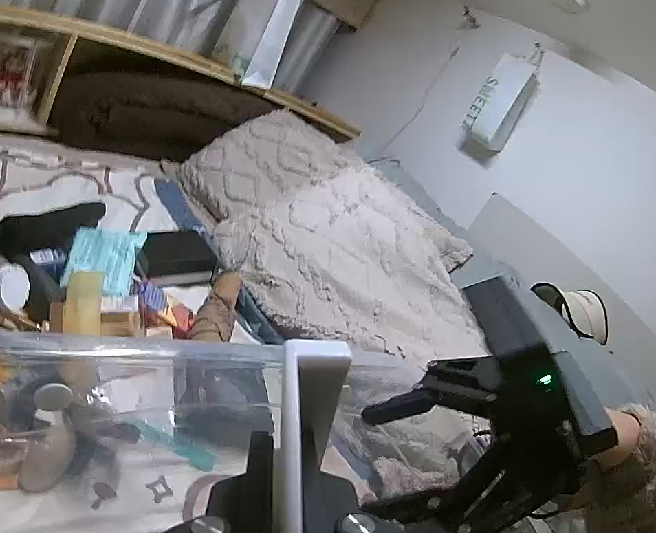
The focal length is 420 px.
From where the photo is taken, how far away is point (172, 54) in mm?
939

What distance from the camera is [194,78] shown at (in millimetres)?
1033

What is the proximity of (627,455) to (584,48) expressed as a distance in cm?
125.9

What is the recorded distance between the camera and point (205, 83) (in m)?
1.038

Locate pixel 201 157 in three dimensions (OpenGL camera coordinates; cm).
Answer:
(-31.3, 28.6, -101.8)

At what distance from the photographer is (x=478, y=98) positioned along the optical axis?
111.8cm

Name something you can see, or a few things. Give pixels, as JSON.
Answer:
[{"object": "white plastic clip", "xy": [292, 506]}]

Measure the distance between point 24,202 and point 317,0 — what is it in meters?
1.281

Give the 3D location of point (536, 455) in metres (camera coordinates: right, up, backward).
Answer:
(0.127, -0.105, -0.210)

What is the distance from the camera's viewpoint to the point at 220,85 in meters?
1.075

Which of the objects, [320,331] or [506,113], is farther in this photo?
[506,113]

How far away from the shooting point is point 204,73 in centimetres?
104.0

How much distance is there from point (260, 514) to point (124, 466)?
0.325m

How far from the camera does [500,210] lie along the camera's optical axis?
1.164m

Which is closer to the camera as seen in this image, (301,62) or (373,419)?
(373,419)

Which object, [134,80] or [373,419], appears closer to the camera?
[373,419]

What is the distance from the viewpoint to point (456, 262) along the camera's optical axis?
892 millimetres

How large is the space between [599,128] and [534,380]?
3.758ft
